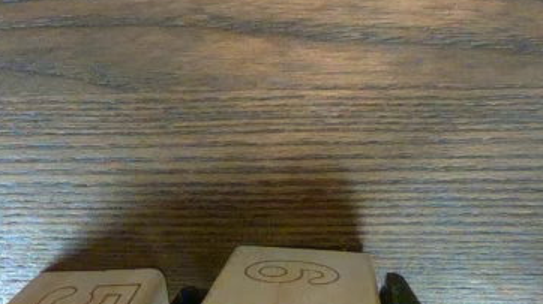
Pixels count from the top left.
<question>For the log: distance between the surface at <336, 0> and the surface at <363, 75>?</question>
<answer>1.6 cm</answer>
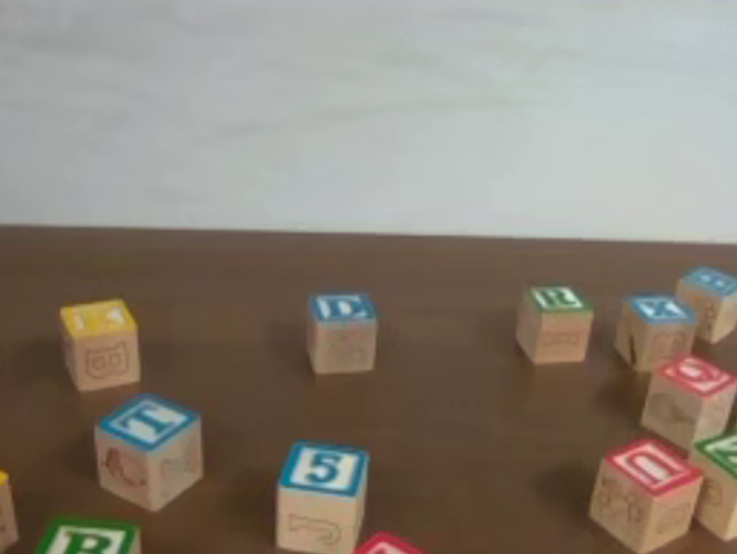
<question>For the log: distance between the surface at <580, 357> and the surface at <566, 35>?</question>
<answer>21.4 cm</answer>
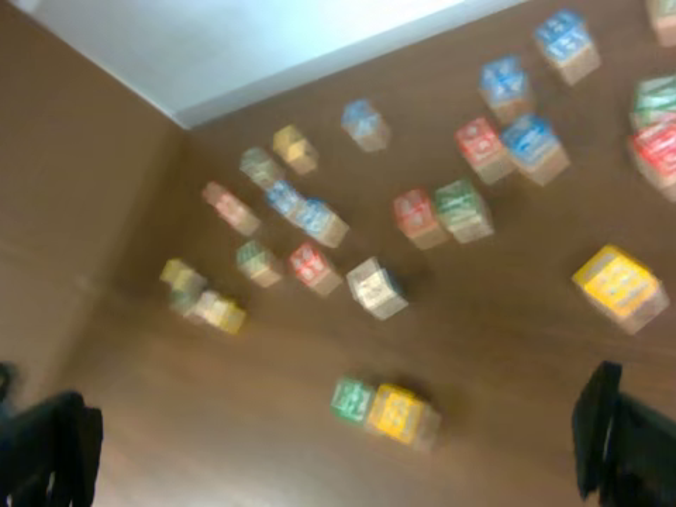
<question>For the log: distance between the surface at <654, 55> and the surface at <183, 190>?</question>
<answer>70.1 cm</answer>
